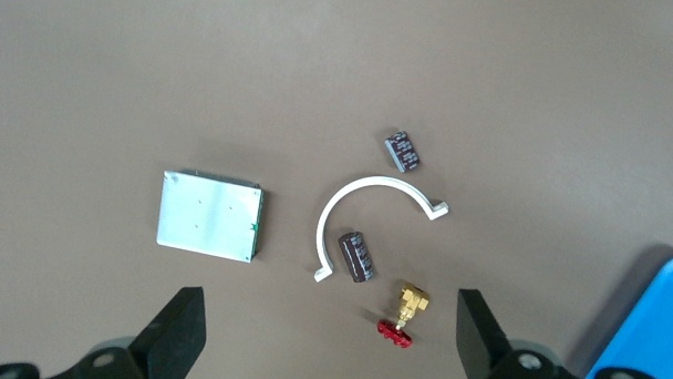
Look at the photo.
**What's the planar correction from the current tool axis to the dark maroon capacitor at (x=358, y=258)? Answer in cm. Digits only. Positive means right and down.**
(1.0, 11.4)

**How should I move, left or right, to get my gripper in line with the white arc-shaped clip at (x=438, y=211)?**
right

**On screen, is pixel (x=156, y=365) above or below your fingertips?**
below

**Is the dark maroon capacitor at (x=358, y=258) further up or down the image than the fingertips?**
up

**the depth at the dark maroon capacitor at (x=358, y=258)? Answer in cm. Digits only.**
55.9

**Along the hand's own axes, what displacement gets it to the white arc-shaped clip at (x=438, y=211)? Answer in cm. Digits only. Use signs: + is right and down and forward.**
(11.4, 5.0, 38.3)

